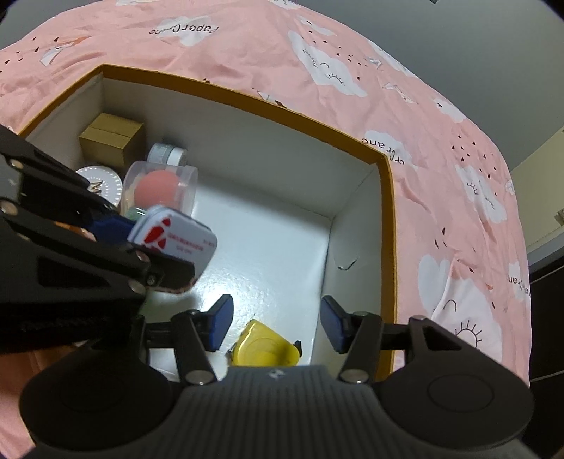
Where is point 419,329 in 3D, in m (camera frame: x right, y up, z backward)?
(0.050, -0.032, -0.080)

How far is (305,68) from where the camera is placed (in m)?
0.458

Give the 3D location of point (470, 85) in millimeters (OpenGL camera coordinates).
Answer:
(1418, 1121, -1306)

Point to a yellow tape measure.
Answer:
(264, 347)

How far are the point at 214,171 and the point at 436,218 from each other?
395 millimetres

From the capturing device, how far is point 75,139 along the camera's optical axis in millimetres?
189

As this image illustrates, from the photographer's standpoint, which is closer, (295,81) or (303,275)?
(303,275)

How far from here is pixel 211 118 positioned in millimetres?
221

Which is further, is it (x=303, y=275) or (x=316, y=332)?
(x=303, y=275)

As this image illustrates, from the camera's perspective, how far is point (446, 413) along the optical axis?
38 millimetres

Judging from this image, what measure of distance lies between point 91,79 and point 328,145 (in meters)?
0.238

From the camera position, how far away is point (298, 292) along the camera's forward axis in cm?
25.5

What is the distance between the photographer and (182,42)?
0.401 metres

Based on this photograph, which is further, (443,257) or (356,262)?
(443,257)

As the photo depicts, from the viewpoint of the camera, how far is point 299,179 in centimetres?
26.7

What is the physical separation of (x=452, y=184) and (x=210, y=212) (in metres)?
0.561

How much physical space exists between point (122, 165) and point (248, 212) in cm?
14.1

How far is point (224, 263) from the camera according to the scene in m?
0.244
